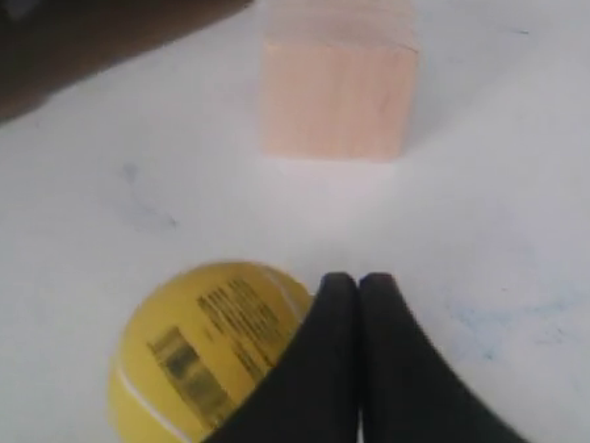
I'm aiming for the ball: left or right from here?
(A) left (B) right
(A) left
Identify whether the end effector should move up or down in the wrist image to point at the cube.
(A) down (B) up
(B) up
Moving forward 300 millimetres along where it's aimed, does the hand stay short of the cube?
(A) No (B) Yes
(A) No
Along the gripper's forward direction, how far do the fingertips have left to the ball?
11 millimetres
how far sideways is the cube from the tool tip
3 millimetres left
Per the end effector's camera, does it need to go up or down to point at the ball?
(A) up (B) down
(B) down
